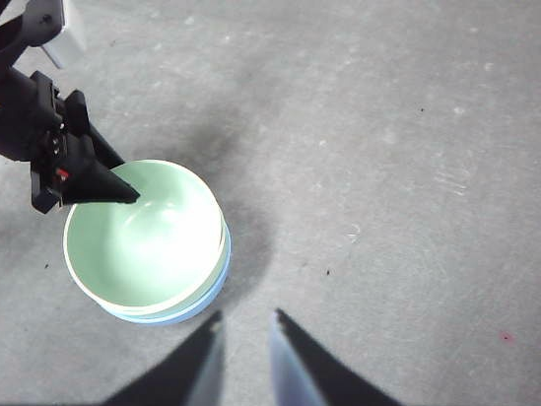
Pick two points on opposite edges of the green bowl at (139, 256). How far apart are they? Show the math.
Actual size ≈ 13.4 cm
Edges: (86, 293), (204, 183)
Size in the image = √((204 − 86)² + (293 − 183)²) = 161 px
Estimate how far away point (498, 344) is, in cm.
37.7
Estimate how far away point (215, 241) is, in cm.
38.1
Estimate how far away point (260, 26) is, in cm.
64.5
